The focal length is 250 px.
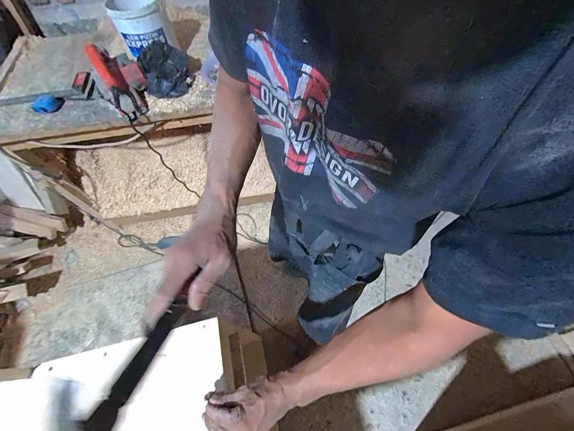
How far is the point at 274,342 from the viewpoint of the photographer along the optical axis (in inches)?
46.23

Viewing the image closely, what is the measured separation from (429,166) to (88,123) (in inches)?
39.31

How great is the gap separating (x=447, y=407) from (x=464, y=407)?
0.071 m

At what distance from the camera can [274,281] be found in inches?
51.89

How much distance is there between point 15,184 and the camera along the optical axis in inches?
50.20

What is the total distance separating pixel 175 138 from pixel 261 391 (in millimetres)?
1181

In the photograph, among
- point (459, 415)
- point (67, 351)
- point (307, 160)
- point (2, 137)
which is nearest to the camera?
point (307, 160)

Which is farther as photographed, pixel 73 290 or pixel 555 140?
pixel 73 290

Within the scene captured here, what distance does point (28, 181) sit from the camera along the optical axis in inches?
52.36

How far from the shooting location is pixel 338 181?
0.901 feet

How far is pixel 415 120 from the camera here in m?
0.168

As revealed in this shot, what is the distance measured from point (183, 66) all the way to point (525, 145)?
1017 millimetres

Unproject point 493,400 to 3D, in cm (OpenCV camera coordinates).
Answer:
(88.5, 79.2, 106.0)

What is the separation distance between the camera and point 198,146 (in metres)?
1.215

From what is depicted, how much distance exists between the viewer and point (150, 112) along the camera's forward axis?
0.807 m

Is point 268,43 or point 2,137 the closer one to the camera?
point 268,43

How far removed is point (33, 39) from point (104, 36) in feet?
1.018

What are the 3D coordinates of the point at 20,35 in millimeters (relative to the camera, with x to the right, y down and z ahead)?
(-1130, -763, 1051)

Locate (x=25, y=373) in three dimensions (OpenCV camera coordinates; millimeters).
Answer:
(-470, 284, 444)

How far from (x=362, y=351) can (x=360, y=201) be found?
0.640 feet

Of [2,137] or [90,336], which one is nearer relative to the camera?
[2,137]

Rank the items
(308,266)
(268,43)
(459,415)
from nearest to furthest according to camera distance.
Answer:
(268,43), (308,266), (459,415)

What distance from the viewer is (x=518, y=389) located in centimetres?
107.8
